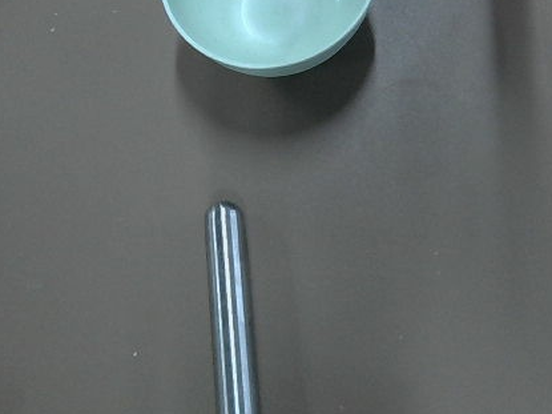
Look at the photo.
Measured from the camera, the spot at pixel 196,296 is 15.3 inches away.
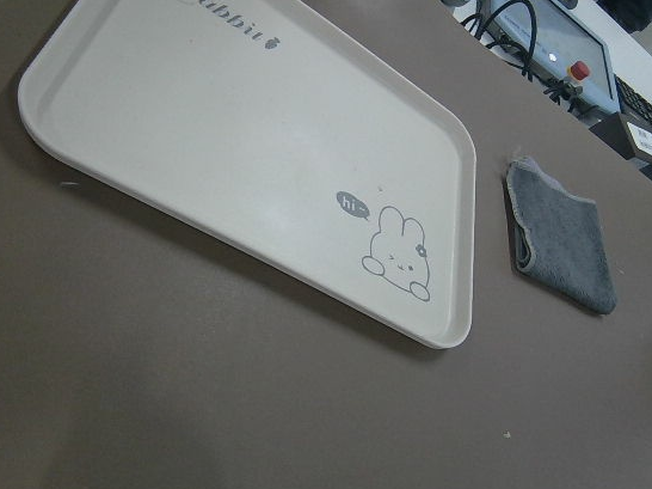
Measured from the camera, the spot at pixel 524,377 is 16.4 inches away.
